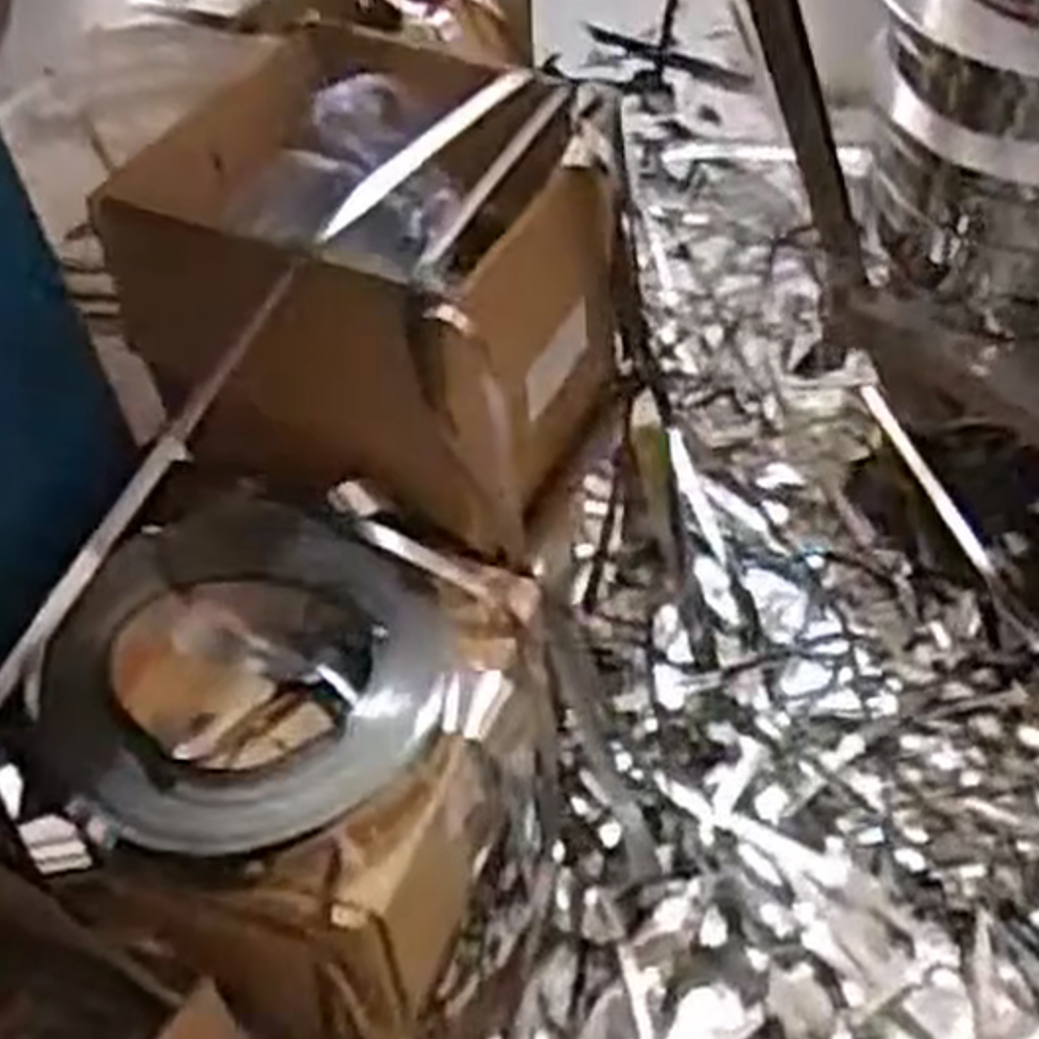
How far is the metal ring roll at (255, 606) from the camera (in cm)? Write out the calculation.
Endpoints: (40, 675), (456, 675)
Real size ≈ 25.2 cm
Size in pixels = 456 - 40 = 416 px
Focal length ≈ 1510 px
Depth = focal length * real size / size in pixels = 1510 * 25.2 / 416 = 91.5 cm
